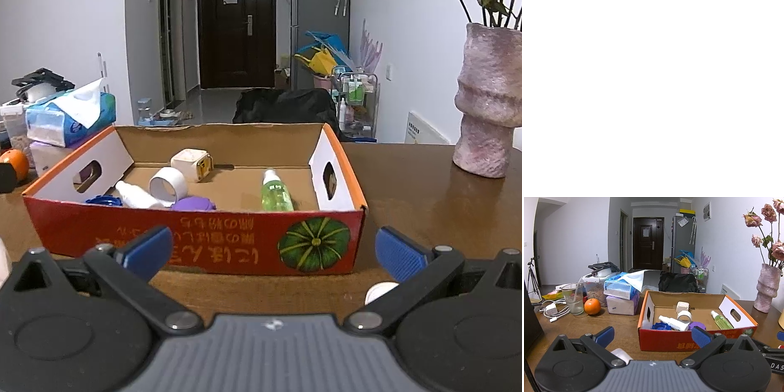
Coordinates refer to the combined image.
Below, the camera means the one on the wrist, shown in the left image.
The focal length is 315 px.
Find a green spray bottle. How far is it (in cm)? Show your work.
Pixel: (276, 192)
Endpoints: (260, 191), (288, 190)
Span in the image = sqrt((288 - 260)**2 + (191 - 190)**2) = 28 px
Real span ~ 3.0 cm
Distance from the camera = focal length * real span / span in the image = 315 * 3.0 / 28 = 33.8 cm
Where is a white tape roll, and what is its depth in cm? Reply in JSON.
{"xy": [168, 183], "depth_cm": 34.3}
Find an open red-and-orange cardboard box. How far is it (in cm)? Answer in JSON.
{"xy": [198, 236], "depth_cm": 24.3}
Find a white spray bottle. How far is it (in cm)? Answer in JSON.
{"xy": [135, 195], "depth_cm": 33.6}
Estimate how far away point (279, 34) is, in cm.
440.6
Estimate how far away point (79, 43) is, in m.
2.33
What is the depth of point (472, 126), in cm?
43.3
